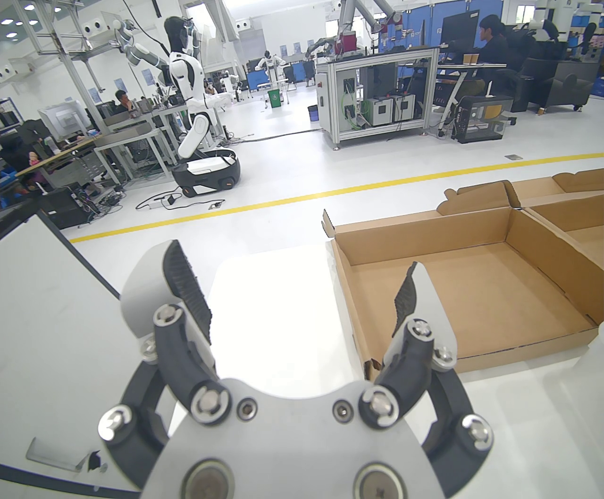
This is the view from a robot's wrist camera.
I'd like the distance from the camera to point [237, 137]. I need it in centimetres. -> 407.4 cm
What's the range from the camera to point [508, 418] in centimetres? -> 20.9 cm
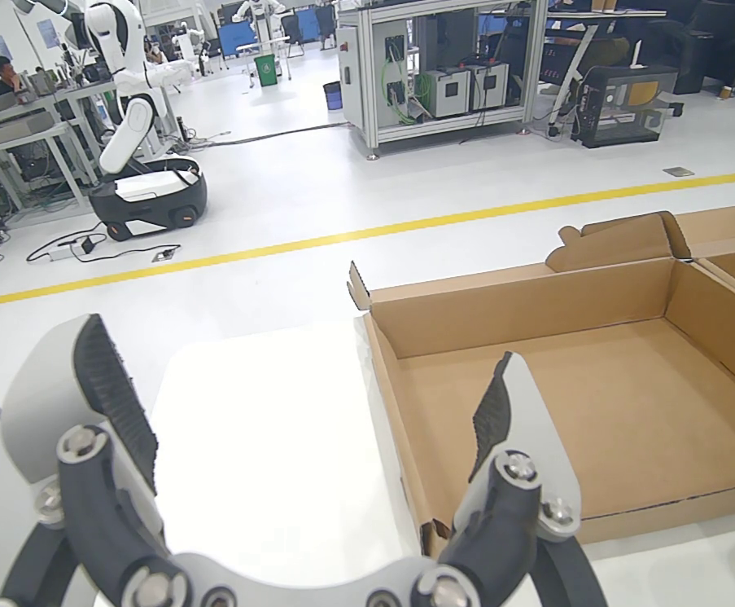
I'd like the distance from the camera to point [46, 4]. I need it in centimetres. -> 226.7 cm
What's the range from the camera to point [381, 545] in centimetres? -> 27.5 cm
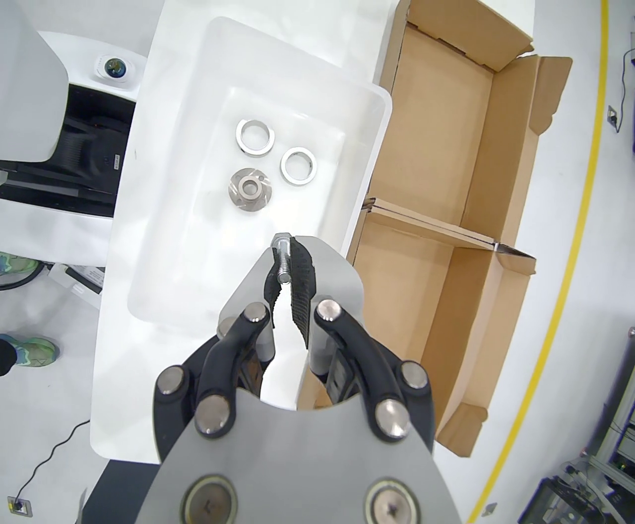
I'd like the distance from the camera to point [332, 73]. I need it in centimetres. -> 24.7 cm
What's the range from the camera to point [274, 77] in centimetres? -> 29.4 cm
